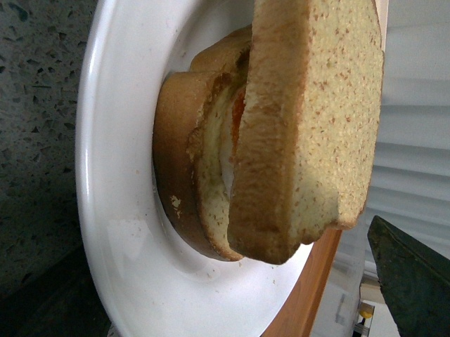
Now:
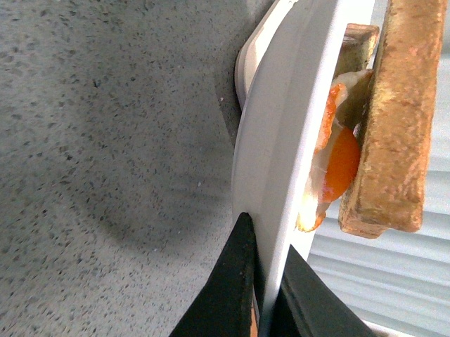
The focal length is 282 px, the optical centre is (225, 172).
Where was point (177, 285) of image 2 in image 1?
hidden
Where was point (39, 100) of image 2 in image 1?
out of view
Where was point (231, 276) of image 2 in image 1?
on the gripper
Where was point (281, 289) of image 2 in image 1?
on the gripper
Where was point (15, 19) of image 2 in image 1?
out of view
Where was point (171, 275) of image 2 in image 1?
hidden
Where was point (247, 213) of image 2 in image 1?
on the gripper
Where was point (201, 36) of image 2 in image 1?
out of view
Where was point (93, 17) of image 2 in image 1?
out of view
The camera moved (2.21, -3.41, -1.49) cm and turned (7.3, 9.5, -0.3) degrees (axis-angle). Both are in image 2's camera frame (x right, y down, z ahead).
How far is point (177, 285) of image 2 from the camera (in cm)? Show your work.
In image 1: hidden, so can't triangulate
Depth by eye ≈ 21.2 cm
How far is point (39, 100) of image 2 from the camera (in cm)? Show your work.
In image 1: out of view, so can't triangulate
Depth by eye ≈ 10.4 cm
